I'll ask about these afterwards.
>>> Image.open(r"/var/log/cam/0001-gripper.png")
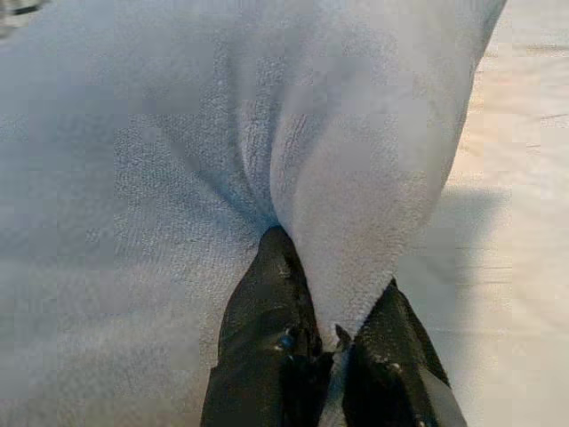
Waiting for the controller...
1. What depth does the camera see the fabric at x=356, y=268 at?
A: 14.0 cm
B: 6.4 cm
B
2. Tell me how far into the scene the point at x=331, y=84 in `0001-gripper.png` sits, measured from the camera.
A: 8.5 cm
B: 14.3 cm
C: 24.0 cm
A
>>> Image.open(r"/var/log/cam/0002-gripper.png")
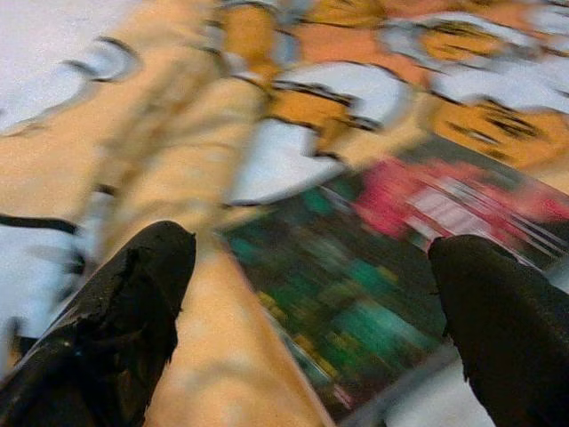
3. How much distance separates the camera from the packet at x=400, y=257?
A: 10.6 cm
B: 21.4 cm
B
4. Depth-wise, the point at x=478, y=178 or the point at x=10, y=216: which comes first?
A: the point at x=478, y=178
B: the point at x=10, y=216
B
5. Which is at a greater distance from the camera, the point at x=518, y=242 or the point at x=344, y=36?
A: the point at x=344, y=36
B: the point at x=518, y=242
A
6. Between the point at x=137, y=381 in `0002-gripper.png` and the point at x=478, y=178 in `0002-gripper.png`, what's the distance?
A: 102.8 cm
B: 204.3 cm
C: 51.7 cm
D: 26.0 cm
D
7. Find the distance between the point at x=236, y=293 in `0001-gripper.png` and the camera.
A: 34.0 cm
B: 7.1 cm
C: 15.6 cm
B
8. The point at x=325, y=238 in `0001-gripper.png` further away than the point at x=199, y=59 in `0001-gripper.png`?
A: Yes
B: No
B
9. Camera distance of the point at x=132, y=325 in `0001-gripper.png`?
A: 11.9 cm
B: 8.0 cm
B
